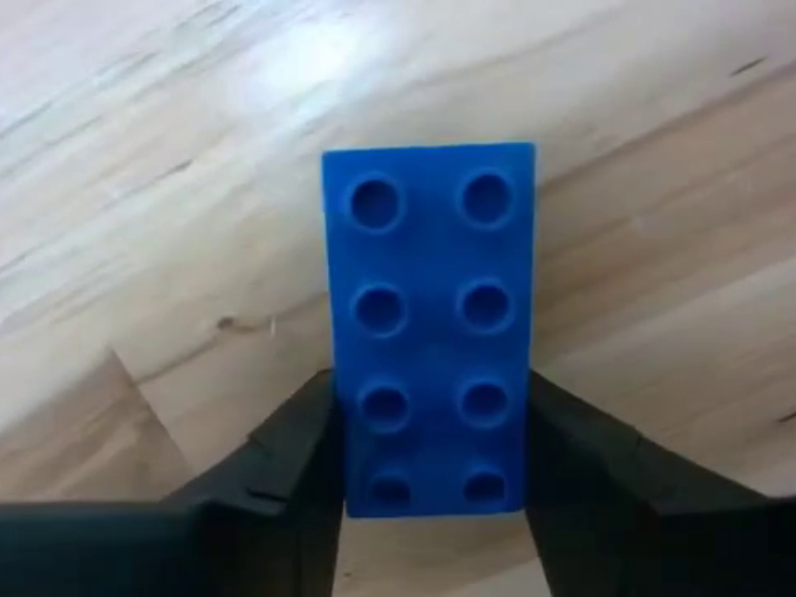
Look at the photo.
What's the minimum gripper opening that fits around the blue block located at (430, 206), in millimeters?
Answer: 31 mm
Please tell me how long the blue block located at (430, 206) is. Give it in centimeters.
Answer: 6.1 cm
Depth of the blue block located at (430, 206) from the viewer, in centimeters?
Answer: 8.2 cm
